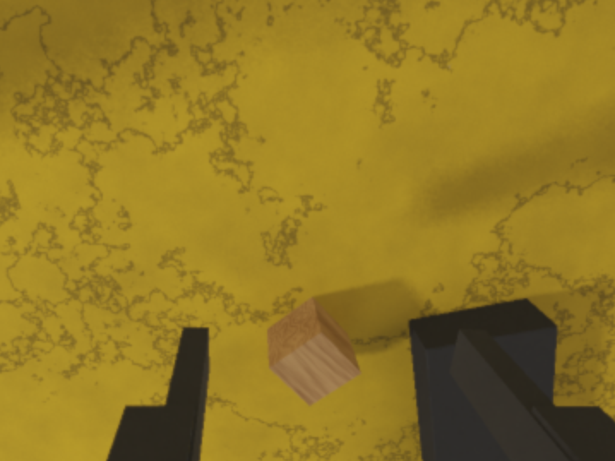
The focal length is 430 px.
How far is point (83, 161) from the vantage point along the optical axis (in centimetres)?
21.1

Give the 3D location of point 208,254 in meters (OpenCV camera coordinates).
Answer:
(-0.058, 0.015, 0.240)

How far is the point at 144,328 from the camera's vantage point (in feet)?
0.83

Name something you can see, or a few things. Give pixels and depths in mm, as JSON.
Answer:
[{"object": "cube", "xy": [310, 352], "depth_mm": 230}, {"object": "box", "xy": [454, 431], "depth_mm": 271}]

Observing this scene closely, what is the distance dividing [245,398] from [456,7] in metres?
0.25

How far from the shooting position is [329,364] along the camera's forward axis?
0.23 metres

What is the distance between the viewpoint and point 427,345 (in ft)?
0.82

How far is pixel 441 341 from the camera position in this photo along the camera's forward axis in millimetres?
250

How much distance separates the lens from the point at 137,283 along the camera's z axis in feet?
0.79

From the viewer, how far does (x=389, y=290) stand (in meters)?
0.26

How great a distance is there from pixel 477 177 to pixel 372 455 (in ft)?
0.68

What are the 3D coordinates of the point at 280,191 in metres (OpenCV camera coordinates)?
(-0.016, -0.020, 0.231)

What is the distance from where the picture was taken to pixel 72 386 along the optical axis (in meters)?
0.26
